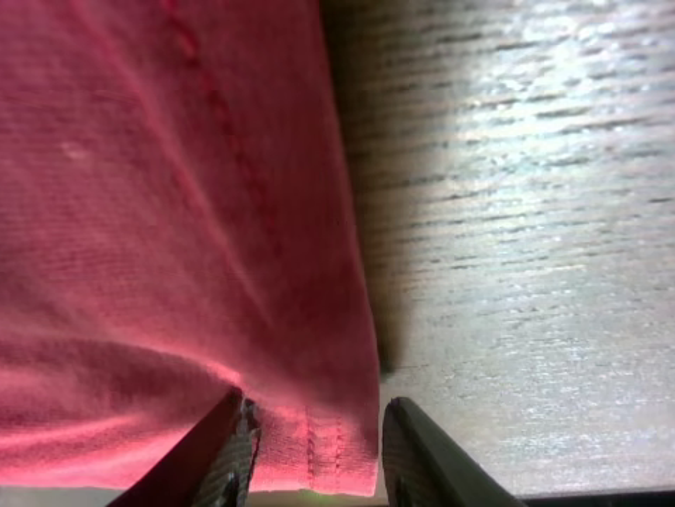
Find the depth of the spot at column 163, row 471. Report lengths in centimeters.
I'd say 6.1 cm.
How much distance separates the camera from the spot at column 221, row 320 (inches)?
Around 2.7 in.
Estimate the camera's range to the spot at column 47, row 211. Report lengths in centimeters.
It's 5.1 cm away.
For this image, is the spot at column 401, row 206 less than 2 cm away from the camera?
nope
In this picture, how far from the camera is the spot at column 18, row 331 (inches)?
Somewhere near 2.7 in.
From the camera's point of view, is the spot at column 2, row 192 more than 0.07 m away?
nope
